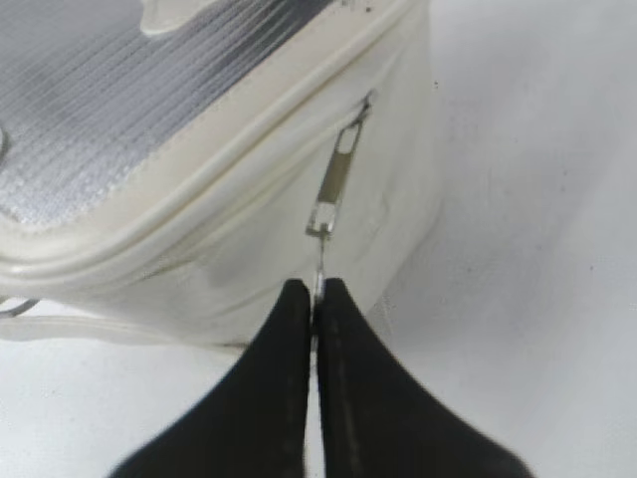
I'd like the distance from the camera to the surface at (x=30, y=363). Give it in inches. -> About 10.0 in.
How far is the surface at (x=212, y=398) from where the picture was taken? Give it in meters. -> About 0.073 m.
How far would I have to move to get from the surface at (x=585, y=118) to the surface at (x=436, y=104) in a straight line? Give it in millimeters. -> About 63 mm.
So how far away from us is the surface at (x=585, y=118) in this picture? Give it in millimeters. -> About 206 mm.
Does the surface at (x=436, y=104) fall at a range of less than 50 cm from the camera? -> Yes.
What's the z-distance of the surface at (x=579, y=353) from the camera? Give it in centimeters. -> About 17.5 cm.
